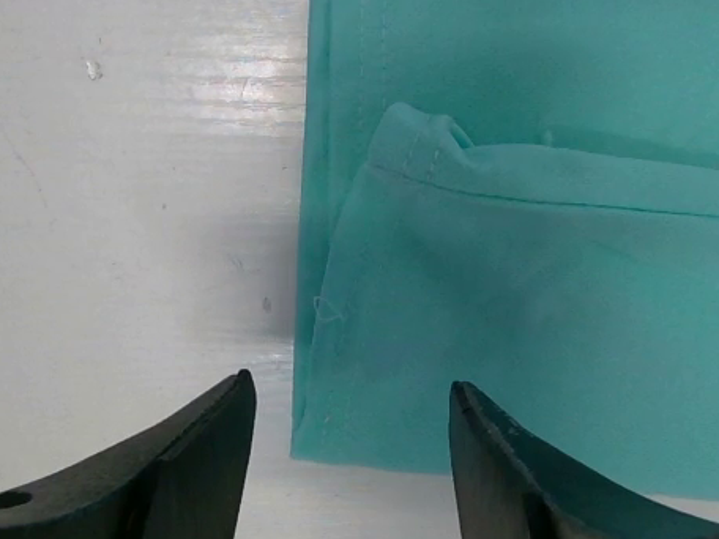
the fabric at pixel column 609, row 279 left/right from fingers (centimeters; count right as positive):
7.6
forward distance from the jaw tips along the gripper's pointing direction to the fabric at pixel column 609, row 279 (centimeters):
4.7
